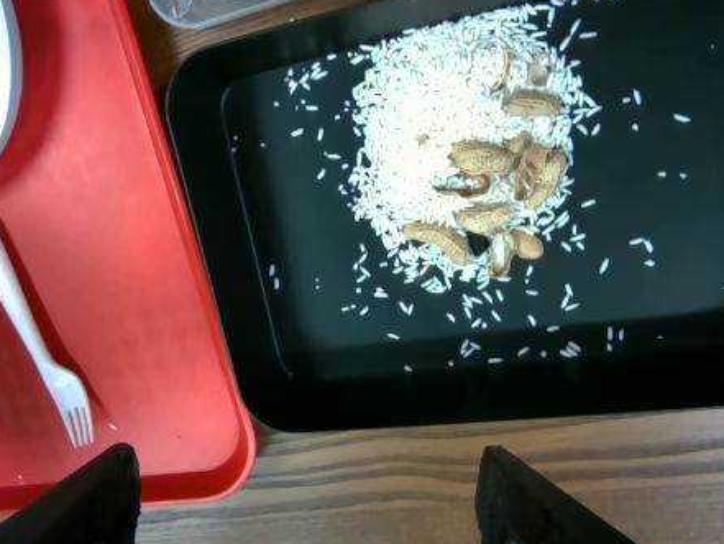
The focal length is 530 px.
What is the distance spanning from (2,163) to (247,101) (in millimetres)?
154

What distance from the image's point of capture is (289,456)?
0.313 metres

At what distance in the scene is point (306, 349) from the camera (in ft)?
0.962

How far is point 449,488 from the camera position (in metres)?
0.304

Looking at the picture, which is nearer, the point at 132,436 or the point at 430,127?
the point at 430,127

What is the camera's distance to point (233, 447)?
1.040ft

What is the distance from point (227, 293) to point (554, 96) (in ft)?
0.578

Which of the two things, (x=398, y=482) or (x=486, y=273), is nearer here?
(x=486, y=273)

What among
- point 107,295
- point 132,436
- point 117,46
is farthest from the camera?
point 132,436

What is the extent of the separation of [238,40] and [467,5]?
99mm

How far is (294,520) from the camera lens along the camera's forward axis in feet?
1.068

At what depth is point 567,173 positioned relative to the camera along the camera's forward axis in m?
0.250

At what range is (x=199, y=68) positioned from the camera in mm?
229

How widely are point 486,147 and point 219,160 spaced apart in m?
0.127

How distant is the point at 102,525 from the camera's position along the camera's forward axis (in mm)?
75

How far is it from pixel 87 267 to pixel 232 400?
116 mm

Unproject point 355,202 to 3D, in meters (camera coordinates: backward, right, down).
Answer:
(-0.266, -0.004, -0.034)

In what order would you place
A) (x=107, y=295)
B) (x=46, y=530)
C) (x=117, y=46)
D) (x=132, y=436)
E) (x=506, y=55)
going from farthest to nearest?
(x=132, y=436), (x=107, y=295), (x=117, y=46), (x=506, y=55), (x=46, y=530)

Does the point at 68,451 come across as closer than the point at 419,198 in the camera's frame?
No

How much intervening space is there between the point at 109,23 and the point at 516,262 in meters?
0.236

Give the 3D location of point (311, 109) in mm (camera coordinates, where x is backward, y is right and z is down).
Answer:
(-257, -25, -79)

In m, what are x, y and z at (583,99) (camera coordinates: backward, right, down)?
(-0.241, 0.095, -0.075)

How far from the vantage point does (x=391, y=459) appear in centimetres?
30.4
